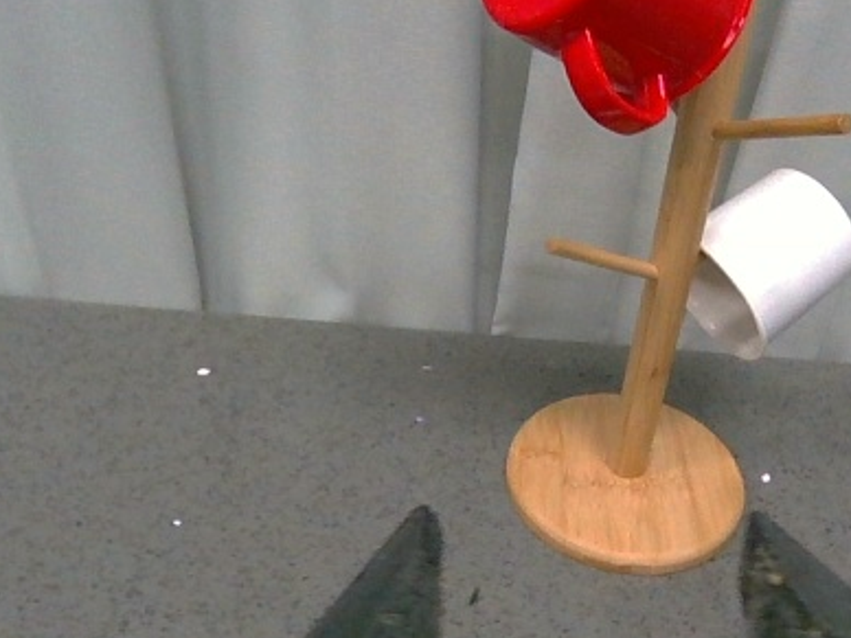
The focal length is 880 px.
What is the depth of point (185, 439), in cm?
48.9
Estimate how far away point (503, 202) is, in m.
0.552
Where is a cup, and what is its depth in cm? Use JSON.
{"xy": [779, 244], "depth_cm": 39.7}
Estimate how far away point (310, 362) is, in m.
0.557
